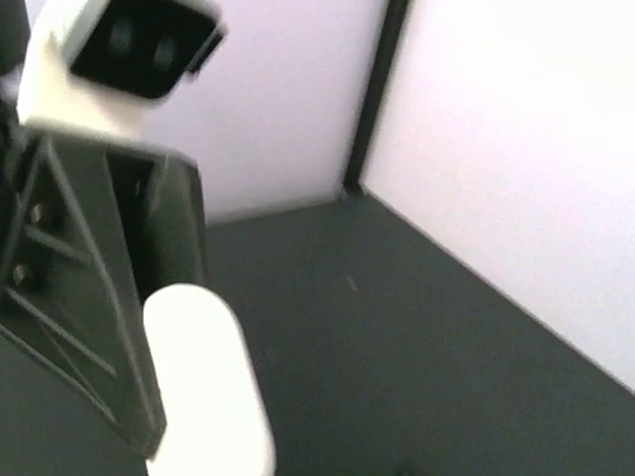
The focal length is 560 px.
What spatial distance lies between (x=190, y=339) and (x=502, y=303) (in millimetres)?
726

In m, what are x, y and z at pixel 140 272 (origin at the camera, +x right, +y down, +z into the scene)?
(-0.058, 0.011, 0.178)

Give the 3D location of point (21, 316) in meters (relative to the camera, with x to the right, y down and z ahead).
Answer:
(-0.095, 0.026, 0.169)

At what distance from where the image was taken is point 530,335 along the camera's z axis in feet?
2.550

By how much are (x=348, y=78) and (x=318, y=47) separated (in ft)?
0.307

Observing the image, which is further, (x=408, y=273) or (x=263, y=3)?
(x=408, y=273)

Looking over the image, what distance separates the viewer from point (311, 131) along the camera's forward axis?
3.105ft

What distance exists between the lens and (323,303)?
74.0cm

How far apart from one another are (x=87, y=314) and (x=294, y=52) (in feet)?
2.435

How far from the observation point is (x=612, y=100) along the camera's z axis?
69.1cm

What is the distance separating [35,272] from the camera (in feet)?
0.552

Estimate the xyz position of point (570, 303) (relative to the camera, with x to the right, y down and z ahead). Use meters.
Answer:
(0.317, 0.082, 0.781)

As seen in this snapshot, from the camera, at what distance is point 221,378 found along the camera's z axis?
0.154 metres

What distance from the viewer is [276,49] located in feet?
2.664

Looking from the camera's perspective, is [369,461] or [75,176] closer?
[75,176]

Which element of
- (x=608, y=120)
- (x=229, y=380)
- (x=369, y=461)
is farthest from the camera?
(x=608, y=120)

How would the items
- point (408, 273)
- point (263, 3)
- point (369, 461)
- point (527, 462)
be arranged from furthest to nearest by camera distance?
1. point (408, 273)
2. point (263, 3)
3. point (527, 462)
4. point (369, 461)

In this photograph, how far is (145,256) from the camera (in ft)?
0.590

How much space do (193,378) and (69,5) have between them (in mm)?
121

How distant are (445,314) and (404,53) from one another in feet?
1.371

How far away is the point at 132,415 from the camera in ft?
0.484

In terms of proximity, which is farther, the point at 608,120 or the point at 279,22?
the point at 279,22

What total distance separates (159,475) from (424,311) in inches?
25.57
